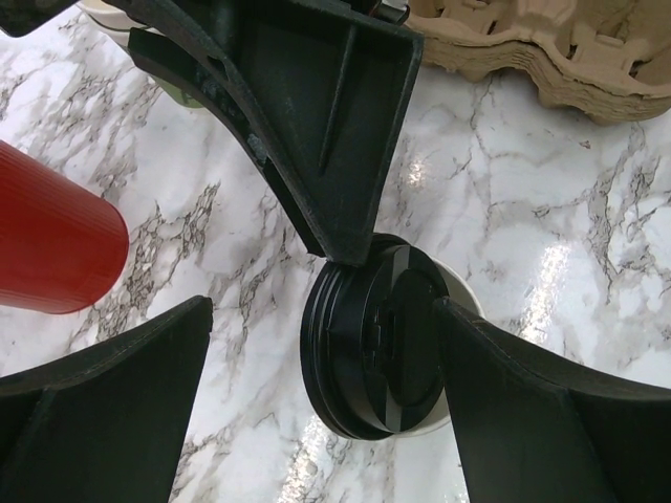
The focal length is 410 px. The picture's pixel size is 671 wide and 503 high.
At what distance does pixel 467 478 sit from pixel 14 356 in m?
0.372

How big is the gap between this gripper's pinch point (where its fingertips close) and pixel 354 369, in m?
0.026

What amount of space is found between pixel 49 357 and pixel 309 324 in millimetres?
284

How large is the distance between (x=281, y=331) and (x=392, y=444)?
11.3 cm

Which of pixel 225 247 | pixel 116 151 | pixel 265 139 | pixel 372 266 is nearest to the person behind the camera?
pixel 265 139

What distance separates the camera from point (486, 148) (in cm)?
33.3

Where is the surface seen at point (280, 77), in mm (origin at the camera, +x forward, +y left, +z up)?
(136, 19, 60)

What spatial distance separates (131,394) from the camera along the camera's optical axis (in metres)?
0.093

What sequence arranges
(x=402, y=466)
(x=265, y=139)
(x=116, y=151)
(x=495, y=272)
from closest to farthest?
(x=265, y=139), (x=402, y=466), (x=495, y=272), (x=116, y=151)

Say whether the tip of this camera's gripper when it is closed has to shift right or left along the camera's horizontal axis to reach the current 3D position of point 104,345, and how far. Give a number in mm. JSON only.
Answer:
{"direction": "left", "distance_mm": 50}

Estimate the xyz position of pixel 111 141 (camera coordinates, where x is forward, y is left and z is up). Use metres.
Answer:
(0.377, 0.210, 0.106)

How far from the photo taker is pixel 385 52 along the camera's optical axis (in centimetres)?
14.0

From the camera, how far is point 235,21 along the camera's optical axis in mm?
124

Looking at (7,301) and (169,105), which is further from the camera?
(169,105)

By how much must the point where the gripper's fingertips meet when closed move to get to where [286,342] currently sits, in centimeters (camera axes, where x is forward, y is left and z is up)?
(16.1, 3.3, -4.6)

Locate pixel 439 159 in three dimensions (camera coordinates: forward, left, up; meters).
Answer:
(0.335, -0.083, 0.079)

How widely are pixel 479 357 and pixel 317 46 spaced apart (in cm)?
11.0

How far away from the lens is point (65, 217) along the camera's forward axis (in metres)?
0.282

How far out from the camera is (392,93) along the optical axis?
14.4 centimetres

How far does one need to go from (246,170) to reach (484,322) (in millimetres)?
280

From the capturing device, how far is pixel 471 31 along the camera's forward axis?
28.5cm

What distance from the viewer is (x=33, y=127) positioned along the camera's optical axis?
392 millimetres

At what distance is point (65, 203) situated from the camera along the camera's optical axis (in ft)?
0.932

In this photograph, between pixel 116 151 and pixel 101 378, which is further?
pixel 116 151

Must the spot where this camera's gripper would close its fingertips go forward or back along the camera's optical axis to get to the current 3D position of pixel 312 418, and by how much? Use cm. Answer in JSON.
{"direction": "forward", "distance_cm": 14.4}

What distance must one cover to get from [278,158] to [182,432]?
0.091 metres

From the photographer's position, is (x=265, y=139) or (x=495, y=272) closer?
(x=265, y=139)
